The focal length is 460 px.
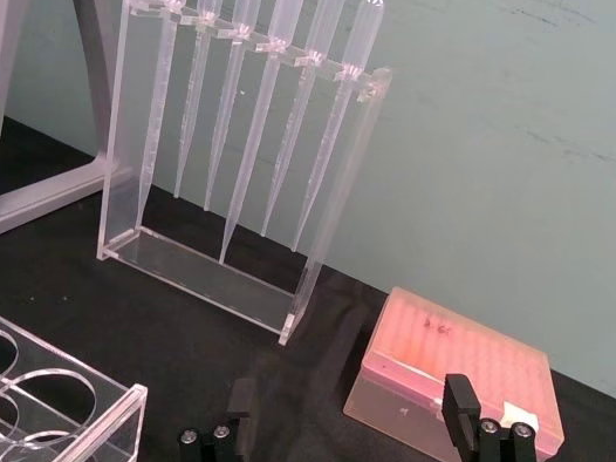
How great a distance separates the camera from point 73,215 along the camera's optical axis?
1.282 feet

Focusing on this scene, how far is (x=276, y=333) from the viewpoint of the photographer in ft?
1.071

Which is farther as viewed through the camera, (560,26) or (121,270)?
(560,26)

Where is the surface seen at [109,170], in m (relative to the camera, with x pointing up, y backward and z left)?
(0.041, -0.319, 0.136)

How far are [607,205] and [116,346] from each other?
60.0 cm

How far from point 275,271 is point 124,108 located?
17.4 centimetres

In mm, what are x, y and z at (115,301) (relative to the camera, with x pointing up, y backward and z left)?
(-48, -313, 131)

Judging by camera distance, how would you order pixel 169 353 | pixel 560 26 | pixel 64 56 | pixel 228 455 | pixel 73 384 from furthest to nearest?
pixel 64 56
pixel 560 26
pixel 169 353
pixel 73 384
pixel 228 455

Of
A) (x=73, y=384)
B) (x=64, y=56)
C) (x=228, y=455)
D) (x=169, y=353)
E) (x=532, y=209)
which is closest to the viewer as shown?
(x=228, y=455)

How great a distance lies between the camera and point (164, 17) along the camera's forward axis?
0.902 ft

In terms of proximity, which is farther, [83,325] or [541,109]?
[541,109]

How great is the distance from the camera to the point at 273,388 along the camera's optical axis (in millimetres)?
285

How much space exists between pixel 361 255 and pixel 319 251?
0.441 meters

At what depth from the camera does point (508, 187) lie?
0.622 metres

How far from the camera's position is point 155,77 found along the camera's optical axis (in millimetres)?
301

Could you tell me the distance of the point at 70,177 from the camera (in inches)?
16.19

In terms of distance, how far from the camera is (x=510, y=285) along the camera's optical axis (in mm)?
676

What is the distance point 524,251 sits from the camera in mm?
649

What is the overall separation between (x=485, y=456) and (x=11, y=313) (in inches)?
10.96

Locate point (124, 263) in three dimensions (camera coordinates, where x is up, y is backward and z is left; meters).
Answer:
(-0.024, -0.350, 0.139)

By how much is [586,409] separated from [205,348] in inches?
11.63

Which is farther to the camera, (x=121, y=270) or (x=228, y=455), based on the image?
(x=121, y=270)

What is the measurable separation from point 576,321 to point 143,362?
628mm
